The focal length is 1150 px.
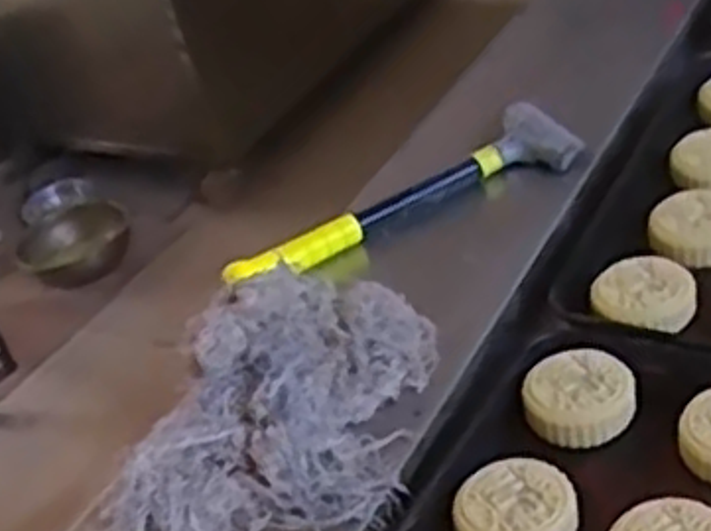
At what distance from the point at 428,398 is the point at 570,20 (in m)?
0.570

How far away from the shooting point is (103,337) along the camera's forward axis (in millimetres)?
2464

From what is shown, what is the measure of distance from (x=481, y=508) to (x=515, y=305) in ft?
0.653

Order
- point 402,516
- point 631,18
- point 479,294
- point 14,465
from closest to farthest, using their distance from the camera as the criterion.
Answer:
point 402,516 → point 479,294 → point 631,18 → point 14,465

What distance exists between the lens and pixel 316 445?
2.268ft

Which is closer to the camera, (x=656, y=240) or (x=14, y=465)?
(x=656, y=240)

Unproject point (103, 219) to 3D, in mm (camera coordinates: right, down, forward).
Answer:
(-592, -108, 2722)

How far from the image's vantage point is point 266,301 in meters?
0.752

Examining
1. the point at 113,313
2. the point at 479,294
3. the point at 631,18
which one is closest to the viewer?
the point at 479,294

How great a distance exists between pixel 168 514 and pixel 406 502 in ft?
0.465

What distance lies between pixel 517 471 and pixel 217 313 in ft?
0.720

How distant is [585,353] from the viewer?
2.488ft

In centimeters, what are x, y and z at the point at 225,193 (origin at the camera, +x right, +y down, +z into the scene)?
(-30.2, -16.7, 269.0)

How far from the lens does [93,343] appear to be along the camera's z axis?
2.433 metres

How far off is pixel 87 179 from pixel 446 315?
2166 mm

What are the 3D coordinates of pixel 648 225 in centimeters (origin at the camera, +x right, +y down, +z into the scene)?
(22.5, -3.1, 87.1)

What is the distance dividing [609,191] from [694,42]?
24.9 cm

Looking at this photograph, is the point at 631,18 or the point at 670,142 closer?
the point at 670,142

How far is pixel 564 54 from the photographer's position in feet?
3.750

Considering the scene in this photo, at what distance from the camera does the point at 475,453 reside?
706mm

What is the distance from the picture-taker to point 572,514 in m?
0.656

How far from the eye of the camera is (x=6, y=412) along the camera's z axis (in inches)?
90.18

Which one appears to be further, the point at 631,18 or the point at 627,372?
the point at 631,18
